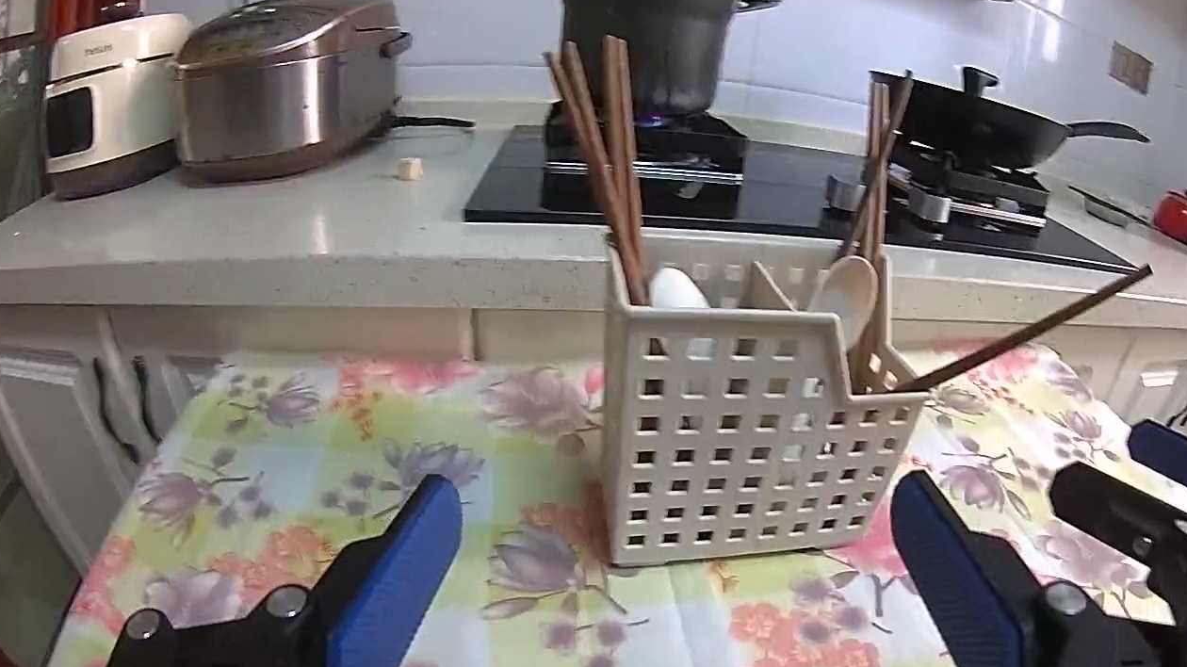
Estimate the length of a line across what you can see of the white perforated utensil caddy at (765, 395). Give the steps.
True size ~ 16.1 cm
Endpoints: (764, 551), (767, 239)
Size in pixels = sqrt((767 - 764)**2 + (551 - 239)**2) = 312 px
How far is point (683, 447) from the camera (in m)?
0.241
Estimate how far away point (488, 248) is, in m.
0.384
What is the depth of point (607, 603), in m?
0.256
